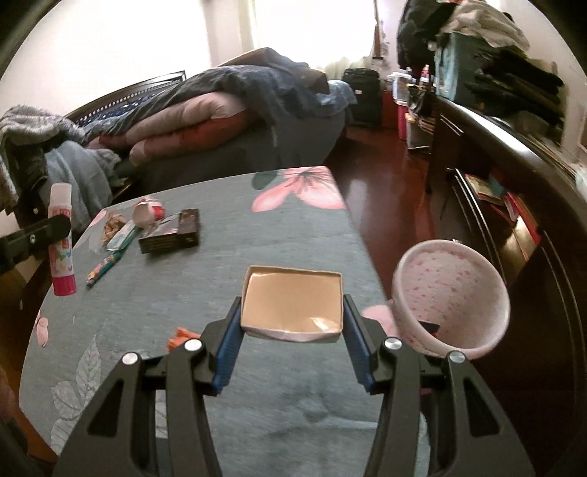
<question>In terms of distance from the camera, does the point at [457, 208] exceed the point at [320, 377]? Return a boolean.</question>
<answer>true</answer>
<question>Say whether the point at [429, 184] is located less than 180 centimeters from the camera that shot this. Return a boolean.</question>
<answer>true</answer>
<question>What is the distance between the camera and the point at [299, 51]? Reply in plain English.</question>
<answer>The camera sees the point at [299, 51] at a depth of 211.4 centimeters.</answer>
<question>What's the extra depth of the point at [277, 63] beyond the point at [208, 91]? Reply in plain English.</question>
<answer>Along the depth axis, the point at [277, 63] lies beyond the point at [208, 91] by 8.8 centimeters.</answer>
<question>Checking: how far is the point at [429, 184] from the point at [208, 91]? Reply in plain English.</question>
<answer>The vector from the point at [429, 184] to the point at [208, 91] has a length of 125.1 centimeters.</answer>
